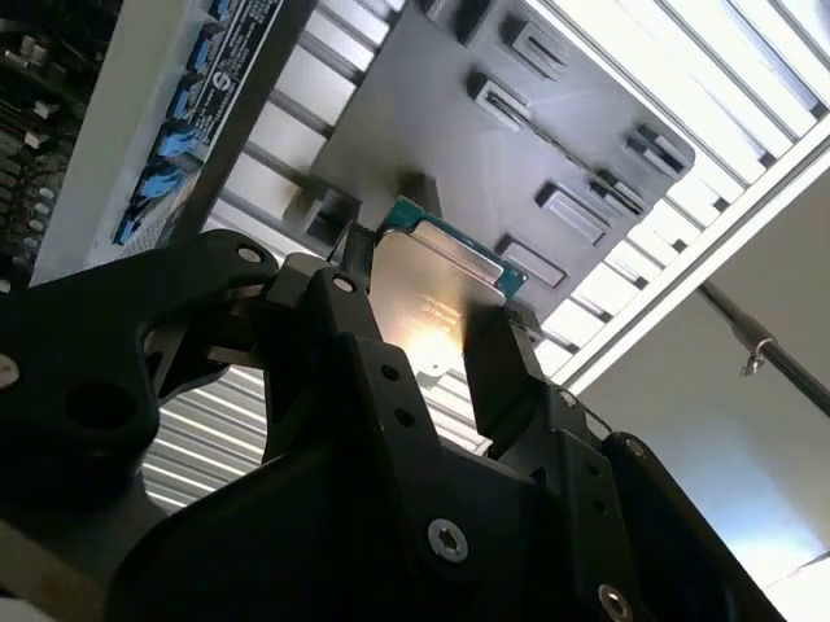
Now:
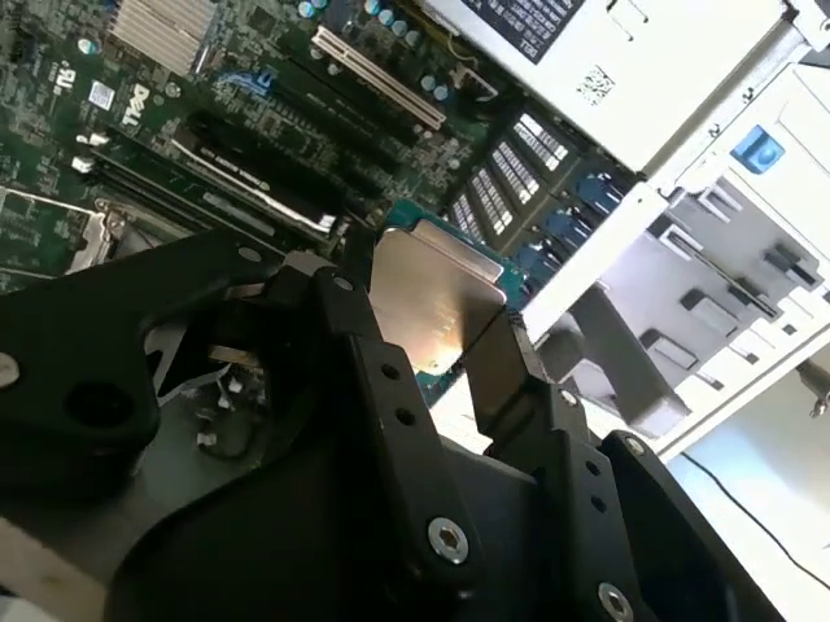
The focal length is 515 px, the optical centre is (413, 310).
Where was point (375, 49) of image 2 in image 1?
out of view
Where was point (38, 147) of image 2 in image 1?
out of view
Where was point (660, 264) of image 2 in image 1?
[500, 148]
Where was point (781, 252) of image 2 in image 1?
[643, 132]
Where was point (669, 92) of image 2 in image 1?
out of view
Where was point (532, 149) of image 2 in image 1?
out of view
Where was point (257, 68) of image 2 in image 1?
out of view
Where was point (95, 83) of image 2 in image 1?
out of view
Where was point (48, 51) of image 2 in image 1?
out of view
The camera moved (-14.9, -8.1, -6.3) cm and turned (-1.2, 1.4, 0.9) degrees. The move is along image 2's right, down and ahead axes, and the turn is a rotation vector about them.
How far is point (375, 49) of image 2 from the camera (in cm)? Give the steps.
Match in image 1: out of view, so can't triangulate
Depth by eye ≈ 29.3 cm
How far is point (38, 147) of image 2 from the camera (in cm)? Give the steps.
Match in image 1: out of view, so can't triangulate
Depth by eye ≈ 31.4 cm
